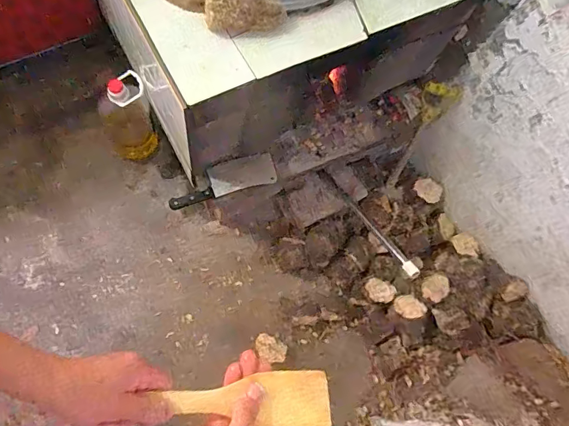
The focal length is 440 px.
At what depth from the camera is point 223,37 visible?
81.3 centimetres

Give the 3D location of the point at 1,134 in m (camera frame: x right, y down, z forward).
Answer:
(-0.861, -0.238, 1.213)

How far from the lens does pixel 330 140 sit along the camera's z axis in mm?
1188

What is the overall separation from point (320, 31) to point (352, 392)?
946mm

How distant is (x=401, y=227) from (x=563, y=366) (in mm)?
508

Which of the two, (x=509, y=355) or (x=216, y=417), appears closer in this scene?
(x=216, y=417)

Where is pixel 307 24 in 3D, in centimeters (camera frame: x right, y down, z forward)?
(4.3, -37.8, 86.1)

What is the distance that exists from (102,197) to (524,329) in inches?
48.73

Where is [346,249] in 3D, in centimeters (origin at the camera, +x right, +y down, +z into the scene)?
(17.4, 10.3, 131.1)

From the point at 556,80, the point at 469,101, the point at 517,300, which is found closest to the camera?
the point at 556,80

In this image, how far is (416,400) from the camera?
124.2 cm

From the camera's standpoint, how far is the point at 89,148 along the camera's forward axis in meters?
1.276

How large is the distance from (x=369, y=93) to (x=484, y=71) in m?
0.260

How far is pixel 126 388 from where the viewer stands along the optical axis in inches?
15.41

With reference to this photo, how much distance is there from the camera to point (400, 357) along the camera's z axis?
1.264 metres

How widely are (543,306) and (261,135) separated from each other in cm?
84.8

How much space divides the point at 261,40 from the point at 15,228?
0.917m

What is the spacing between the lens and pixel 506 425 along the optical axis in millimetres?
1180

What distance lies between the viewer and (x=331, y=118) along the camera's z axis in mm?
1164

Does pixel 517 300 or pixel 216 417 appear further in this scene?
pixel 517 300

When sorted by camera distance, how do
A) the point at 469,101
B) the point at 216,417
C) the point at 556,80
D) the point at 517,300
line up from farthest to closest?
the point at 517,300 > the point at 469,101 > the point at 556,80 > the point at 216,417

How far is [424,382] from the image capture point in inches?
49.36

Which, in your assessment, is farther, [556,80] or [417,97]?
[417,97]
